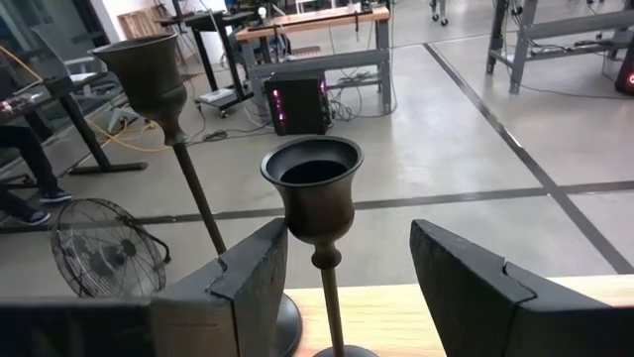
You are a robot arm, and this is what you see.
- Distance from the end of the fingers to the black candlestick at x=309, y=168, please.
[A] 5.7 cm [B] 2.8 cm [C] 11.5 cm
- [B]
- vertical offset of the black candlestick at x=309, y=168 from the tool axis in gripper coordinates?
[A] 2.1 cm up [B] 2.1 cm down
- [A]
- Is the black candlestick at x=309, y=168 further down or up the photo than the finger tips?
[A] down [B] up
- [B]
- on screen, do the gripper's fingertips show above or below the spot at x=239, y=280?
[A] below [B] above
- [B]
